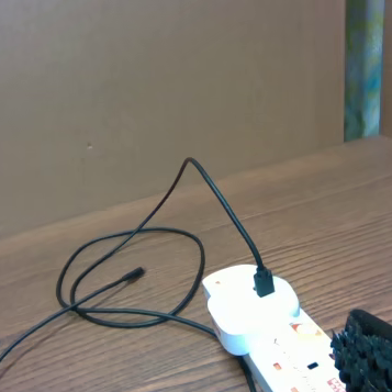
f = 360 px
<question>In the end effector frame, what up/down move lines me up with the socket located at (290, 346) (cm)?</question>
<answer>14.2 cm down.</answer>
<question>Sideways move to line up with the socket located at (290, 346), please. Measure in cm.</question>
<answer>8.8 cm to the right.</answer>
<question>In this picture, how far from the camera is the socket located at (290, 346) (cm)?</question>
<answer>26.6 cm.</answer>
